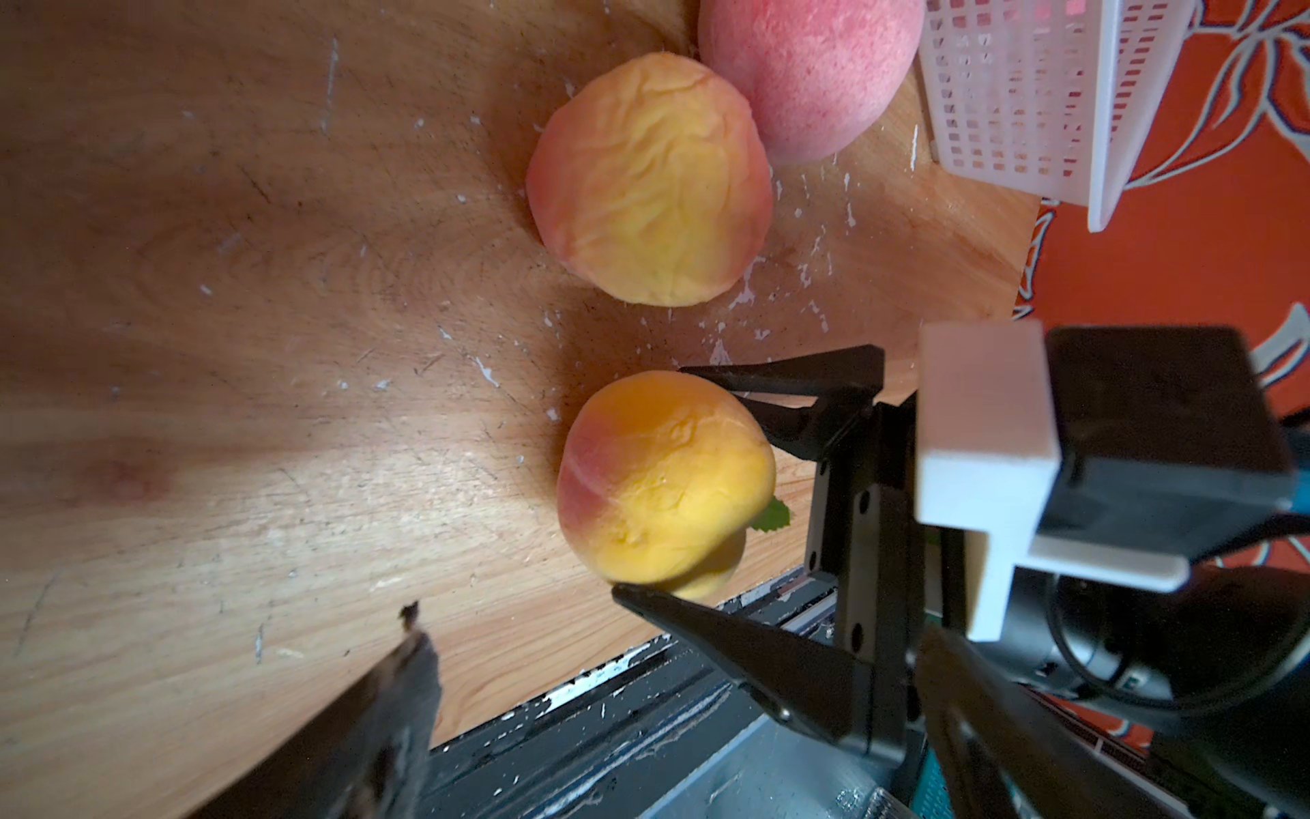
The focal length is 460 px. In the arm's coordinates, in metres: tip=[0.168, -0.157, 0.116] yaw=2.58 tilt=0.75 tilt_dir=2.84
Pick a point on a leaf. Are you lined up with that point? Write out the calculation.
Leaf: at (775, 516)
Spot straight below the gripper: (477, 481)
Offset right in the picture: about 0.082 m
Offset up in the picture: about -0.014 m
Picture right, in the arm's axes = (cos(yaw), sin(yaw)) = (cos(2.58), sin(2.58)) = (-0.846, 0.533)
Picture up, in the arm's axes = (-sin(yaw), cos(yaw)) = (-0.533, -0.846)
Move = offset right * picture right + offset up * picture up = 0.082 * (-0.846, 0.533) + (-0.014) * (-0.533, -0.846) = (-0.062, 0.056) m
Goal = tip + move = (0.168, -0.157) + (-0.062, 0.056) = (0.106, -0.101) m
Length of the move = sqrt((-0.062)^2 + 0.056^2) = 0.084 m
Lined up (within 0.02 m)? 0.084 >= 0.02, so no
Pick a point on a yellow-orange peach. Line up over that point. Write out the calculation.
Yellow-orange peach: at (648, 172)
Spot straight below the gripper: (477, 481)
Offset right in the picture: about 0.033 m
Offset up in the picture: about 0.093 m
Picture right, in the arm's axes = (cos(yaw), sin(yaw)) = (cos(2.58), sin(2.58)) = (-0.846, 0.533)
Picture up, in the arm's axes = (-sin(yaw), cos(yaw)) = (-0.533, -0.846)
Move = offset right * picture right + offset up * picture up = 0.033 * (-0.846, 0.533) + 0.093 * (-0.533, -0.846) = (-0.077, -0.061) m
Goal = tip + move = (0.168, -0.157) + (-0.077, -0.061) = (0.091, -0.218) m
Length of the move = sqrt((-0.077)^2 + (-0.061)^2) = 0.098 m
Lined up already (within 0.02 m)? 0.098 >= 0.02, so no
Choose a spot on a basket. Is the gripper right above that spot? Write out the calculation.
Basket: at (1044, 75)
Spot straight below the gripper: (477, 481)
Offset right in the picture: about 0.286 m
Offset up in the picture: about 0.158 m
Picture right, in the arm's axes = (cos(yaw), sin(yaw)) = (cos(2.58), sin(2.58)) = (-0.846, 0.533)
Picture up, in the arm's axes = (-sin(yaw), cos(yaw)) = (-0.533, -0.846)
Move = offset right * picture right + offset up * picture up = 0.286 * (-0.846, 0.533) + 0.158 * (-0.533, -0.846) = (-0.326, 0.019) m
Goal = tip + move = (0.168, -0.157) + (-0.326, 0.019) = (-0.158, -0.138) m
Length of the move = sqrt((-0.326)^2 + 0.019^2) = 0.327 m
Lined up (within 0.02 m)? 0.327 >= 0.02, so no
